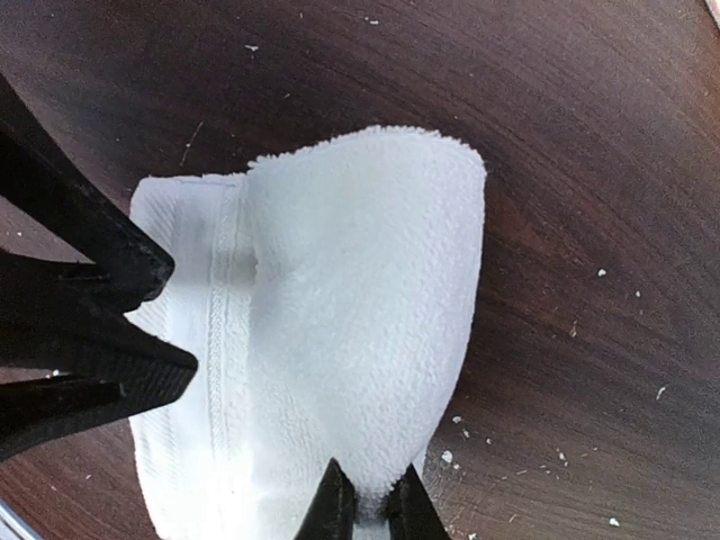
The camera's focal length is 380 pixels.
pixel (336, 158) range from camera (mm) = 98
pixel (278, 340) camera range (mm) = 101
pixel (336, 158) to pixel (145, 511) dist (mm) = 168
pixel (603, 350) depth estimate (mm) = 128
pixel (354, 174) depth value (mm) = 93
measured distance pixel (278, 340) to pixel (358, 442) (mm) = 37
